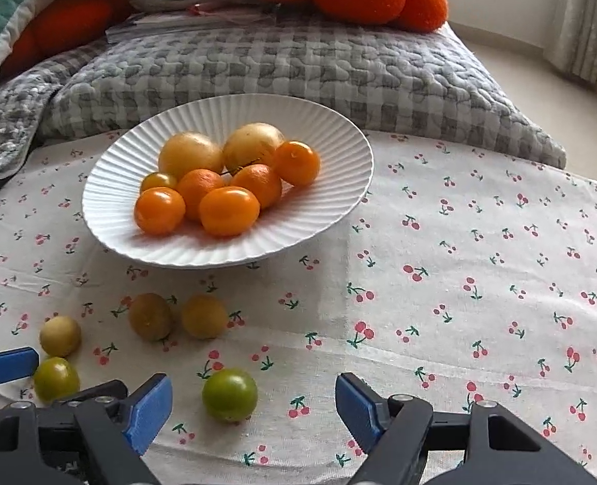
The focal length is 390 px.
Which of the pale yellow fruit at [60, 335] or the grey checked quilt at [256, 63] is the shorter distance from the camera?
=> Pretty sure it's the pale yellow fruit.
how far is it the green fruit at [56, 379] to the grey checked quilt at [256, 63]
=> Approximately 33.7 cm.
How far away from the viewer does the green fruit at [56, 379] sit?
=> Maybe 17.3 cm.
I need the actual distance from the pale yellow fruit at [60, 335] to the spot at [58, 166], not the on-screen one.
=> approx 23.8 cm
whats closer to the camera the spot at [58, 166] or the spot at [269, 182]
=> The spot at [269, 182] is the nearer one.
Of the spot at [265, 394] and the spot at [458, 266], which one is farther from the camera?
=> The spot at [458, 266] is deeper.
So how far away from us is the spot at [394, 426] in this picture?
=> I'd estimate 7.7 cm.
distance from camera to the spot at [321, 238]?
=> Its depth is about 26.7 cm.
